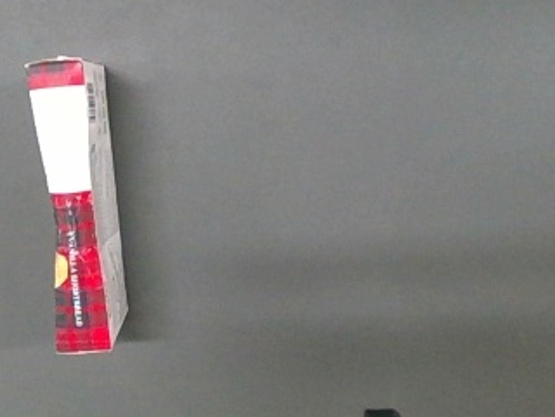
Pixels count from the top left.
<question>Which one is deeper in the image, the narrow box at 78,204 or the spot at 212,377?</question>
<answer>spot at 212,377</answer>
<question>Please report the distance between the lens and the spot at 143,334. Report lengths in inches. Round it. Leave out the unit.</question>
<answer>22</answer>
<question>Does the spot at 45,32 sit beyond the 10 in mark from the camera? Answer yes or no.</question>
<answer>Yes</answer>
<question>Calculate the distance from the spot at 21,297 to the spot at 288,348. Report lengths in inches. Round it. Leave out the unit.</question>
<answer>9</answer>
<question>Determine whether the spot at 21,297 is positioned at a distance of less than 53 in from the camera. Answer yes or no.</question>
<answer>Yes</answer>
